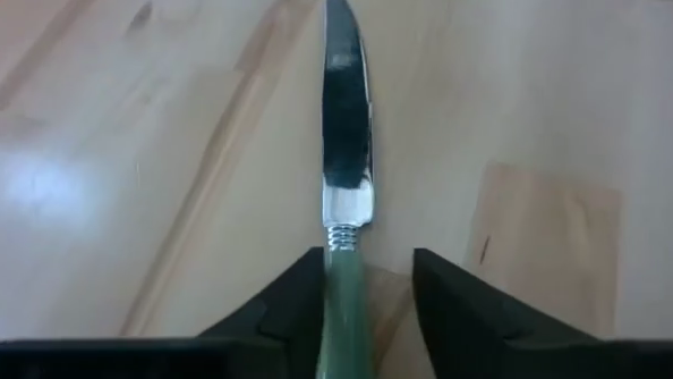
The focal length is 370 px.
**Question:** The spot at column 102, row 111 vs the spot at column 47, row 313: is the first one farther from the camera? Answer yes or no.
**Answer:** Yes.

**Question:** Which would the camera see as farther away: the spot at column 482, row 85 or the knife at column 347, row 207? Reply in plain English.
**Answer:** Seen from the camera, of the spot at column 482, row 85 and the knife at column 347, row 207 the further one is the spot at column 482, row 85.

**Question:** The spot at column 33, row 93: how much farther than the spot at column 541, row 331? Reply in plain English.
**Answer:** How much farther the spot at column 33, row 93 is than the spot at column 541, row 331 from the camera: 10.8 centimetres.

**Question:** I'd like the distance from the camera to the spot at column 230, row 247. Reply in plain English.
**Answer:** The range from the camera to the spot at column 230, row 247 is 12.6 centimetres.

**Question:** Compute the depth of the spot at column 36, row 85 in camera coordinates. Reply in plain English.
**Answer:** The distance between the lens and the spot at column 36, row 85 is 16.9 centimetres.

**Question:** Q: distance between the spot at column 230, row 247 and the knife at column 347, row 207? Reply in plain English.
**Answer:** The 3D distance between the spot at column 230, row 247 and the knife at column 347, row 207 comes to 4.3 centimetres.

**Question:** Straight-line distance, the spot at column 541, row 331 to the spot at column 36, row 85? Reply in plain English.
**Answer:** The spot at column 36, row 85 lies at a distance from the spot at column 541, row 331 of about 21.7 centimetres.

